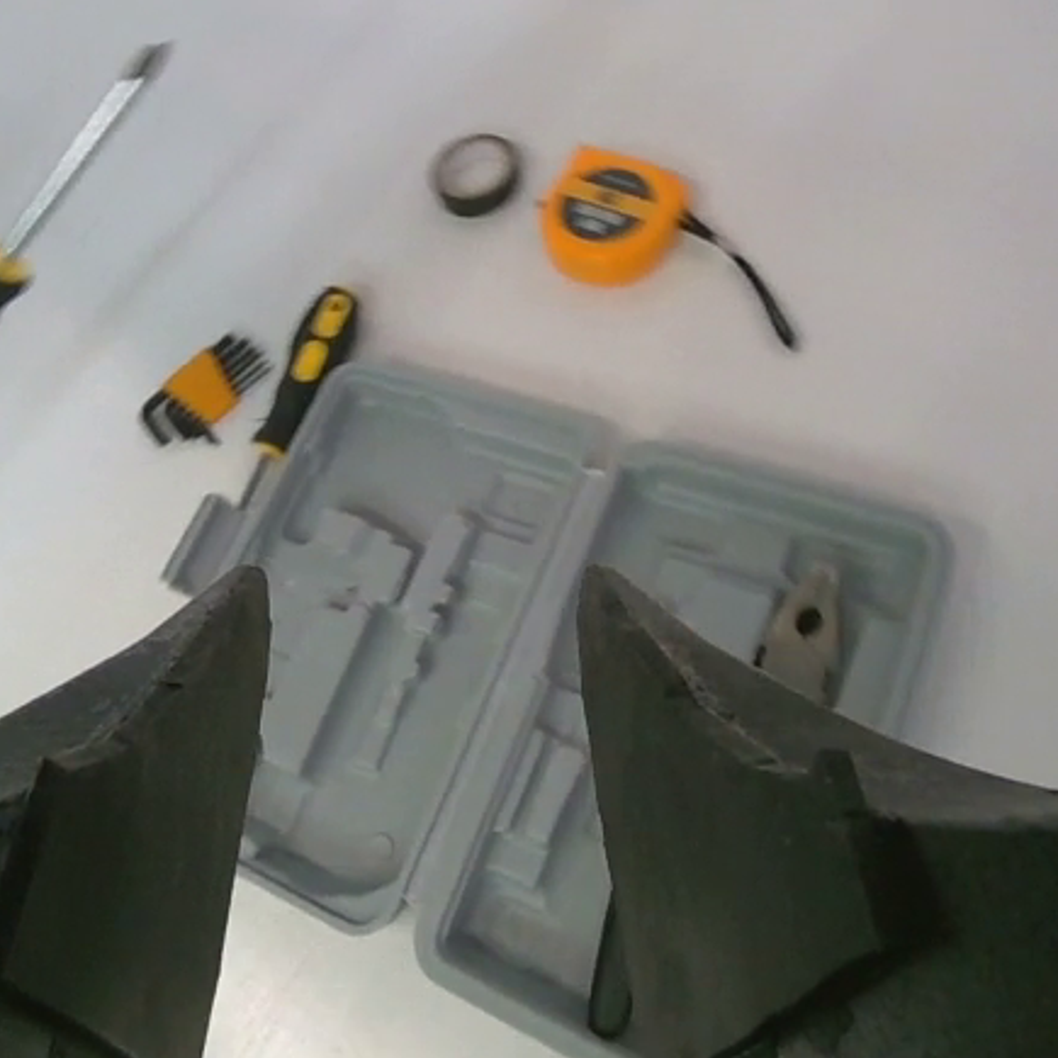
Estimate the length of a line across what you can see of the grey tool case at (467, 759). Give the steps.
Real span ≈ 19.8 cm
Opposite edges: (371, 931), (645, 443)
Apparent span = √((645 - 371)² + (931 - 443)²) = 560 px
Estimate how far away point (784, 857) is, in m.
0.066
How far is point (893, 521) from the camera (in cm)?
32.4
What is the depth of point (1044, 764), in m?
0.296
